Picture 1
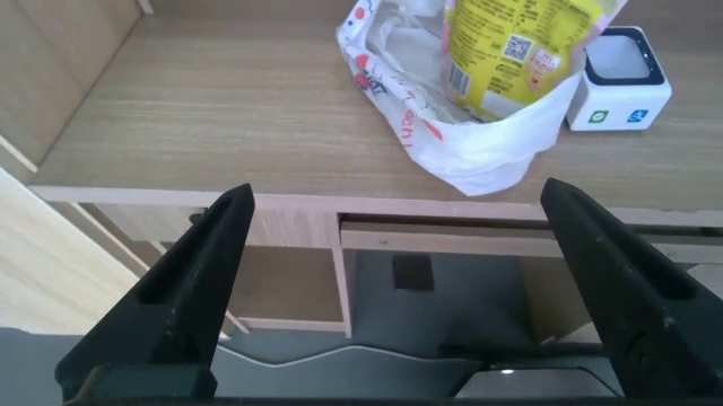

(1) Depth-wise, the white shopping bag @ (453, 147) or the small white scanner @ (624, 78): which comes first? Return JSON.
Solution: {"answer": "white shopping bag"}
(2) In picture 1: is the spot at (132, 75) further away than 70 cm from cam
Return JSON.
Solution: {"answer": false}
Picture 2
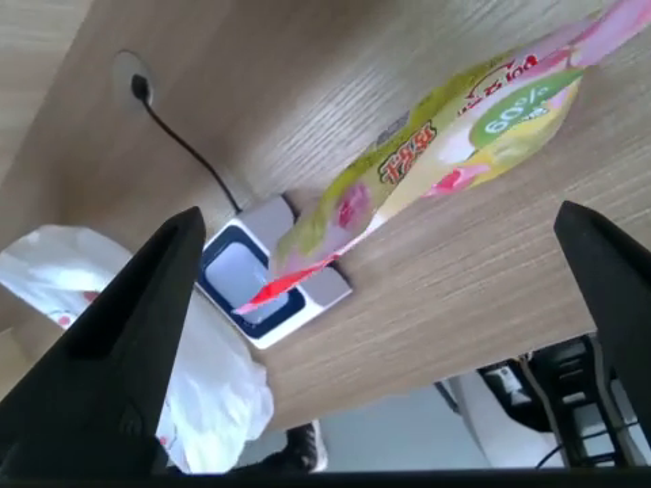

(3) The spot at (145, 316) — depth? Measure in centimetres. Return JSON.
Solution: {"answer_cm": 8.4}
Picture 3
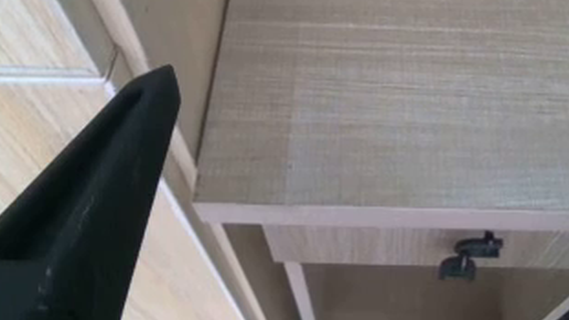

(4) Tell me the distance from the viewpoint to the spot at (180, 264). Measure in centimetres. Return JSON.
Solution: {"answer_cm": 43.5}
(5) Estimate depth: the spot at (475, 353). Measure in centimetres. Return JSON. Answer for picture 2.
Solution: {"answer_cm": 36.2}
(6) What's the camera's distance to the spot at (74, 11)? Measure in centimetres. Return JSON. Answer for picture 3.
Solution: {"answer_cm": 22.8}
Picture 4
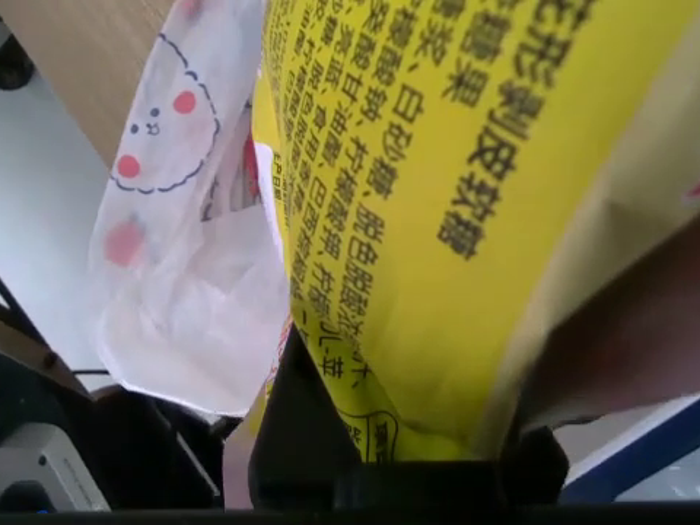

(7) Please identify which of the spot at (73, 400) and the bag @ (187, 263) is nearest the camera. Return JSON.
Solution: {"answer": "bag @ (187, 263)"}
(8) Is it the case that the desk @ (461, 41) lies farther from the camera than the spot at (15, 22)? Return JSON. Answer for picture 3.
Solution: {"answer": true}
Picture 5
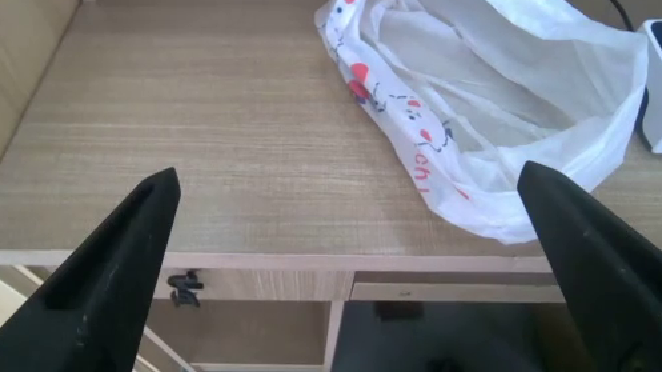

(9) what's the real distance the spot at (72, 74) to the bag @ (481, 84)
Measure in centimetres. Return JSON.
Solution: {"answer_cm": 41.1}
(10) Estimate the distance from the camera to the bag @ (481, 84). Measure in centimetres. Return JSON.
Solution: {"answer_cm": 44.6}
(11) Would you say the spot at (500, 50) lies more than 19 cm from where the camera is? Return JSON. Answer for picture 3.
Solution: {"answer": true}
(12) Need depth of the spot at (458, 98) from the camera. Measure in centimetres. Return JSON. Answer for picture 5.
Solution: {"answer_cm": 43.6}
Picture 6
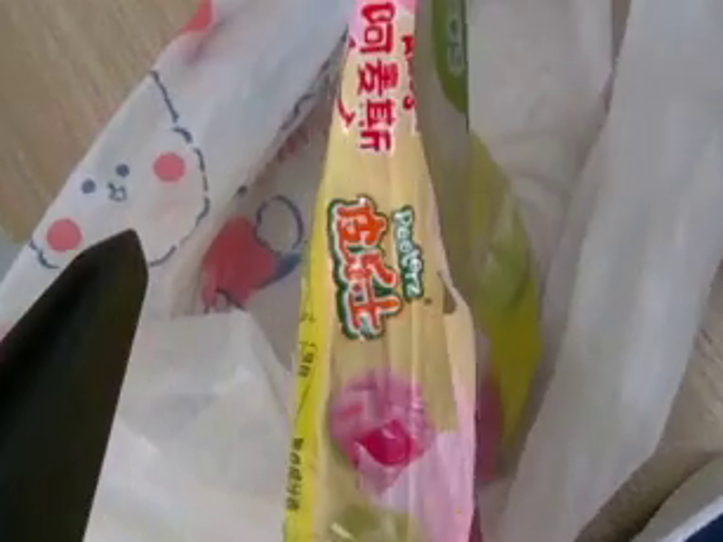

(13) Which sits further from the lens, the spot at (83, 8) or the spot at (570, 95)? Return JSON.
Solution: {"answer": "spot at (83, 8)"}
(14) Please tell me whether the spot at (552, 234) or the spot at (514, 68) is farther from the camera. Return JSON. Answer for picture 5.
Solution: {"answer": "spot at (514, 68)"}
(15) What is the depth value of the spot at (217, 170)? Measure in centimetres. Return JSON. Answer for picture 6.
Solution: {"answer_cm": 29.7}
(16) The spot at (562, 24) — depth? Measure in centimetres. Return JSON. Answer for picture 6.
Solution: {"answer_cm": 29.4}
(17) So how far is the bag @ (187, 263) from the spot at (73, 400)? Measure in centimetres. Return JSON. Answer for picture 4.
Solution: {"answer_cm": 21.9}
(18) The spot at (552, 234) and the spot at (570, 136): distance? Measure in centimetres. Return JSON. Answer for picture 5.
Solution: {"answer_cm": 24.2}
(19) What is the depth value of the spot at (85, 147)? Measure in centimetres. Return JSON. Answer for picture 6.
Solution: {"answer_cm": 36.3}
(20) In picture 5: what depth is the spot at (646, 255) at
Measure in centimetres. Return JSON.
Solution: {"answer_cm": 9.0}
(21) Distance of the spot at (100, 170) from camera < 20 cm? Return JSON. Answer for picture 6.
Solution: {"answer": false}
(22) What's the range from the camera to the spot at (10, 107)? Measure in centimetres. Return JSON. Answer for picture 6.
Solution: {"answer_cm": 38.1}
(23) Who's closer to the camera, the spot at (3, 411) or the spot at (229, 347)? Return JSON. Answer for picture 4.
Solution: {"answer": "spot at (229, 347)"}
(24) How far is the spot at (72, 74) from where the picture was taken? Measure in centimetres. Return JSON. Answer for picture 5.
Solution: {"answer_cm": 42.0}
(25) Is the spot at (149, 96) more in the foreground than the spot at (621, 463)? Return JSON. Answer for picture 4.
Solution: {"answer": false}
